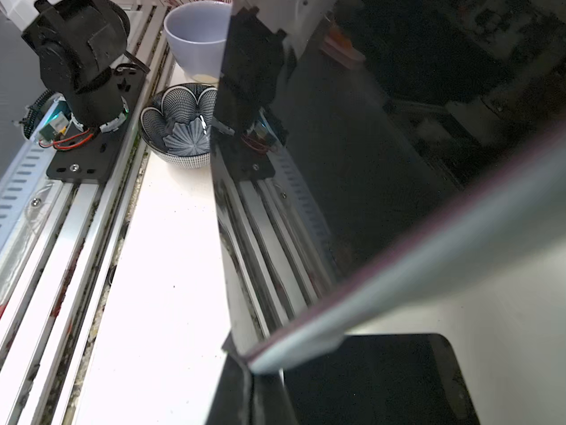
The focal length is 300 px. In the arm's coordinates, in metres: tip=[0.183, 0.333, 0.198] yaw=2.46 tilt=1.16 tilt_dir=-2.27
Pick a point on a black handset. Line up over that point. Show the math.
Black handset: pixel (379, 388)
Spot straight below the gripper: (235, 398)
Error right in the image ≈ 0.115 m
Error up in the image ≈ 0.004 m
Image right, in the arm's axes = (cos(yaw), sin(yaw)) = (cos(2.46), sin(2.46)) = (-0.777, 0.630)
Image up, in the arm's axes = (-sin(yaw), cos(yaw)) = (-0.630, -0.777)
Move = error right × image right + error up × image up = 0.115 × (-0.777, 0.630) + 0.004 × (-0.630, -0.777) = (-0.092, 0.069) m
Goal = tip + move = (0.183, 0.333) + (-0.092, 0.069) = (0.091, 0.402) m
Length of the move = √((-0.092)² + 0.069²) = 0.115 m
Lined up before moving (within 0.02 m)? 0.115 ≥ 0.02, so no
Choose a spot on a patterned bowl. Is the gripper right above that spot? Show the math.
Patterned bowl: pixel (181, 127)
Spot straight below the gripper: (235, 398)
Error right in the image ≈ -0.076 m
Error up in the image ≈ 0.265 m
Image right, in the arm's axes = (cos(yaw), sin(yaw)) = (cos(2.46), sin(2.46)) = (-0.777, 0.630)
Image up, in the arm's axes = (-sin(yaw), cos(yaw)) = (-0.630, -0.777)
Move = error right × image right + error up × image up = -0.076 × (-0.777, 0.630) + 0.265 × (-0.630, -0.777) = (-0.108, -0.254) m
Goal = tip + move = (0.183, 0.333) + (-0.108, -0.254) = (0.075, 0.079) m
Length of the move = √((-0.108)² + (-0.254)²) = 0.276 m
Lined up (within 0.02 m)? 0.276 ≥ 0.02, so no
